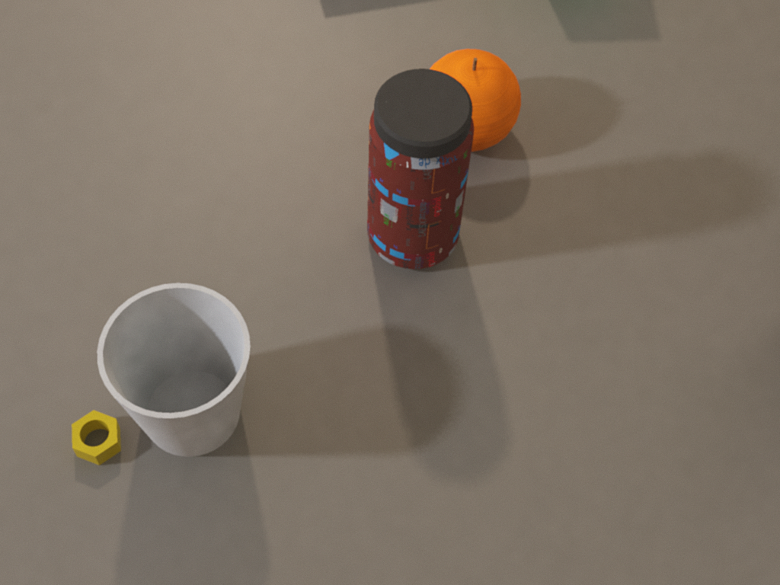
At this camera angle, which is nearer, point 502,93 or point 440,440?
point 440,440

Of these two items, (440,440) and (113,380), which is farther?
(440,440)

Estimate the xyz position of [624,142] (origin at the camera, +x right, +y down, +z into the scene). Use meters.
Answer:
(0.162, -0.104, 0.827)

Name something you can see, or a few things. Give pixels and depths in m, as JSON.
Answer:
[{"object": "cup", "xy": [177, 365], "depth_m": 0.719}]

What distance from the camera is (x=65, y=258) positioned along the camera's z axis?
30.23 inches

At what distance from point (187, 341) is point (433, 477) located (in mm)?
165

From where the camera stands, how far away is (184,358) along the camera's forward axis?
71.6 centimetres

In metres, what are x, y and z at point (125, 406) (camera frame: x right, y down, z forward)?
(-0.139, 0.060, 0.629)

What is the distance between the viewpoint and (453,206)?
2.354 ft

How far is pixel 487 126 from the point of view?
776mm

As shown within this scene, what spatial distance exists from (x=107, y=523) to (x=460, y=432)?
0.693ft

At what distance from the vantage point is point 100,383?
0.725 m

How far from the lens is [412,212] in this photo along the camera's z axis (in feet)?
2.324

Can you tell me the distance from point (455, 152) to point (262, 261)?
0.165 meters

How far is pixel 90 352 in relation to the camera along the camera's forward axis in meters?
0.735

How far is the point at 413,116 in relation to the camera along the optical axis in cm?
66.3

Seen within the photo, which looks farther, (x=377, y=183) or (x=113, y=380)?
(x=377, y=183)

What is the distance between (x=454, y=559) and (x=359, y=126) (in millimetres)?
311
